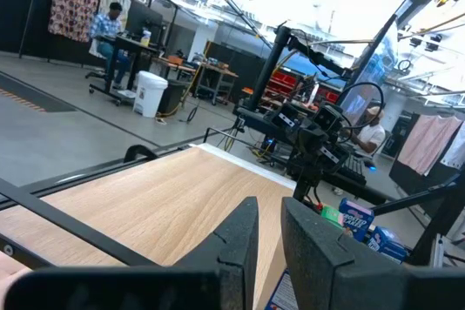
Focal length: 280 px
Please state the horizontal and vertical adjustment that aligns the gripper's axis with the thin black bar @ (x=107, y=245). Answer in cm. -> 10.0 cm to the left and 6.0 cm down
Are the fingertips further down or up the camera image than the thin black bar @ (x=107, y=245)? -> up
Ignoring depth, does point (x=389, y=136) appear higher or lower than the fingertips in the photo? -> higher
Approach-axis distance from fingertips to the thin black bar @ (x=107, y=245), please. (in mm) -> 56 mm
